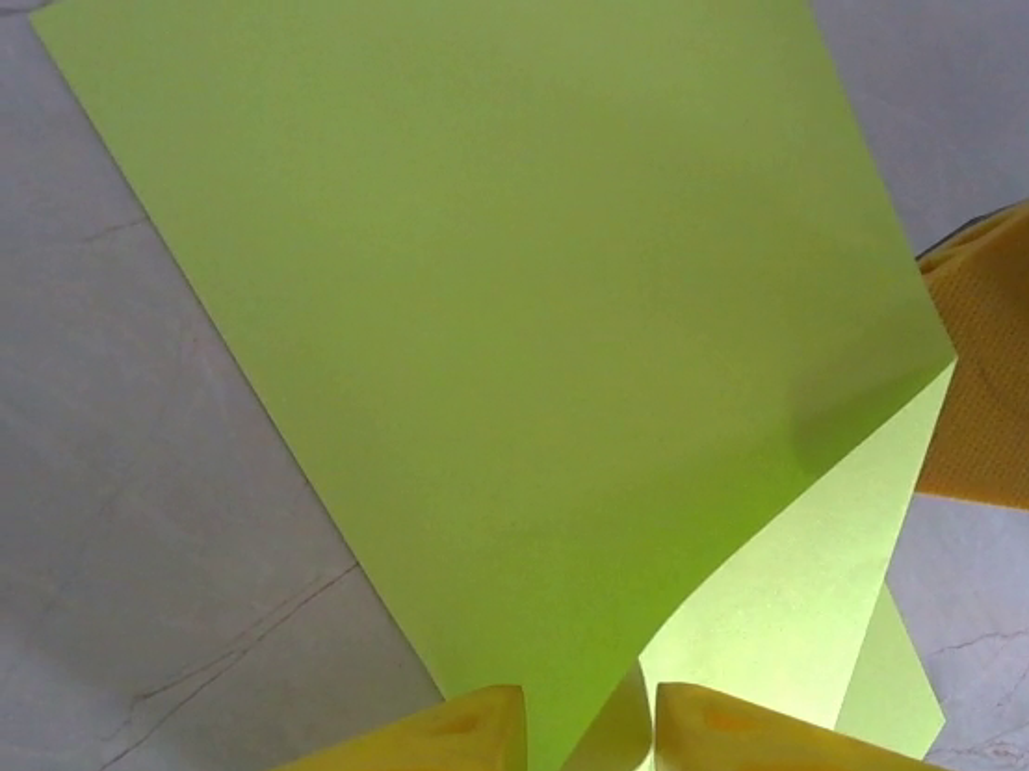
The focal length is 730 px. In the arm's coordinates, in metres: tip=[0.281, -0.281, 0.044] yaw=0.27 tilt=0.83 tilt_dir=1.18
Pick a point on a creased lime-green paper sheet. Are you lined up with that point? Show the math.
Creased lime-green paper sheet: pixel (554, 277)
Going straight down, the gripper lands at: (500, 697)
Offset right in the picture ≈ 0.007 m
Offset up in the picture ≈ 0.068 m
Picture right, in the arm's axes = (cos(yaw), sin(yaw)) = (cos(0.27), sin(0.27)) = (0.964, 0.267)
Picture up, in the arm's axes = (-sin(yaw), cos(yaw)) = (-0.267, 0.964)
Move = offset right × picture right + offset up × picture up = 0.007 × (0.964, 0.267) + 0.068 × (-0.267, 0.964) = (-0.011, 0.067) m
Goal = tip + move = (0.281, -0.281) + (-0.011, 0.067) = (0.270, -0.214) m
Length of the move = √((-0.011)² + 0.067²) = 0.068 m
Lined up (within 0.02 m)? 0.068 ≥ 0.02, so no
